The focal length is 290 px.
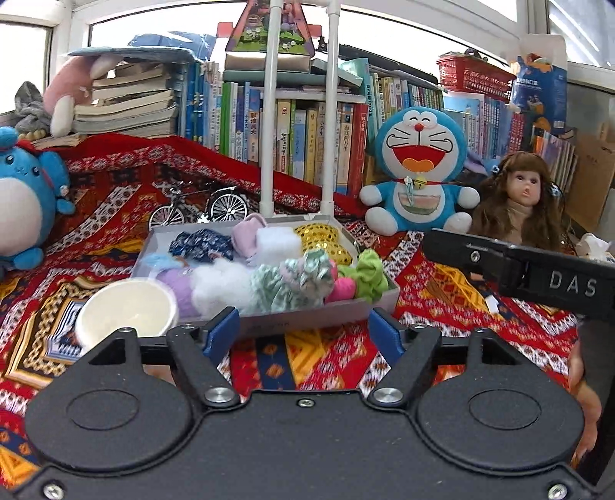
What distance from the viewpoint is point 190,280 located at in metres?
0.281

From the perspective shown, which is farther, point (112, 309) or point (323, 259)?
point (323, 259)

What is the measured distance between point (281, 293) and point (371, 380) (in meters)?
0.126

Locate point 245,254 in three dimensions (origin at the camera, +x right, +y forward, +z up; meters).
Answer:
(-0.084, 0.397, -0.016)

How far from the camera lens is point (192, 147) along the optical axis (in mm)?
448

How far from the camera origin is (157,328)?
0.161 metres

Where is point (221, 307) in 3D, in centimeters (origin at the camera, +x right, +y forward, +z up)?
(-8.0, 26.2, -6.2)

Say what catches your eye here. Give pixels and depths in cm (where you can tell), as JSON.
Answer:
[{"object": "lime green scrunchie", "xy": [367, 271], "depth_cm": 30.2}, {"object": "blue plush", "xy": [23, 200]}, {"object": "gold sequin bow", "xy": [321, 239], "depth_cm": 41.5}, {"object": "purple pom", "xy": [179, 285], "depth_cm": 29.2}, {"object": "Doraemon plush", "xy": [417, 173], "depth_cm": 47.2}, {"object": "mint checked scrunchie", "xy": [298, 279], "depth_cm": 28.6}]

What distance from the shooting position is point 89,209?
422 millimetres

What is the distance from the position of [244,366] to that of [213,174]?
344mm

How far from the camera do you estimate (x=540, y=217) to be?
14.65 inches

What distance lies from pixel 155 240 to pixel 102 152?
0.184 m

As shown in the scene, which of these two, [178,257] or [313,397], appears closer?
[313,397]

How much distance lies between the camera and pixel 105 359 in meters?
0.074

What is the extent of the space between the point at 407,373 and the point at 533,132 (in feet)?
2.901

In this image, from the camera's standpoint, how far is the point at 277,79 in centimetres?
46.0

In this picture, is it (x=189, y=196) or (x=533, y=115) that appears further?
(x=533, y=115)

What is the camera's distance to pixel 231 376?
0.235 m
